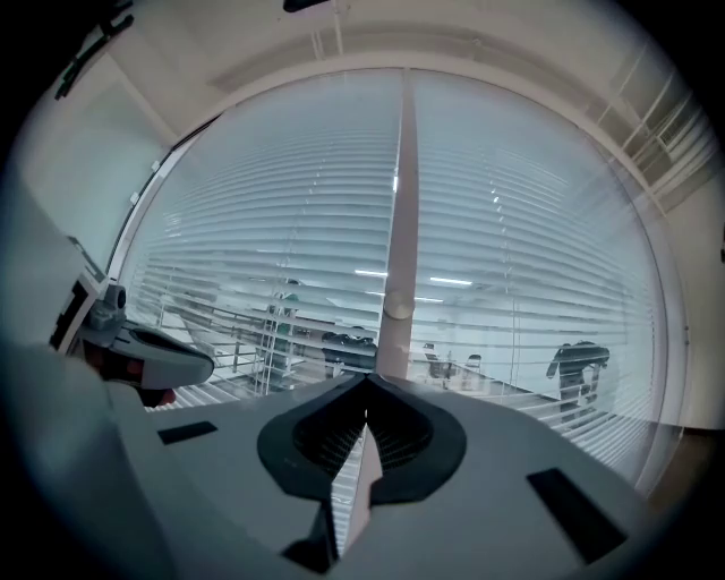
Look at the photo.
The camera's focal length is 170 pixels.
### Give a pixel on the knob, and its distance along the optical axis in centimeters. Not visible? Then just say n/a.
(398,307), 18.1 centimeters

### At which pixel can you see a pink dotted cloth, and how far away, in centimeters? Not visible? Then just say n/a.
n/a

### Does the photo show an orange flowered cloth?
No.

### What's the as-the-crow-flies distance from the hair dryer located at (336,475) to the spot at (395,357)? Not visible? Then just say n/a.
n/a

